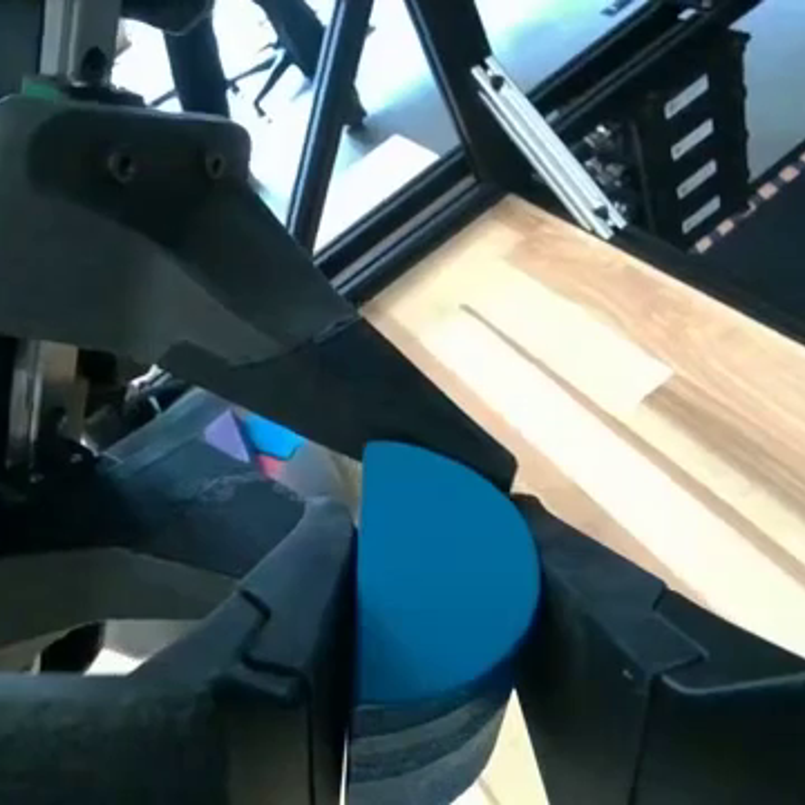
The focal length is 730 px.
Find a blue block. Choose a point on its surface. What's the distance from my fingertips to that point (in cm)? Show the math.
Where the fingertips would meet: pixel (422, 537), depth ≈ 11.0 cm
Blue block: pixel (443, 586), depth ≈ 8.0 cm
Ahead = object depth − fingertip depth = 8.0 − 11.0 = -3.0 cm
Right of the fingertips ≈ 0.0 cm
Down from the fingertips ≈ 0.0 cm
Total distance = √(ahead² + right² + down²) = √((-3.0)² + 0.0² + 0.0²) = 3.0 cm
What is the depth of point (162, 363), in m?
0.102
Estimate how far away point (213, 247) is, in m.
0.107
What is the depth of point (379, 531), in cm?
8.6
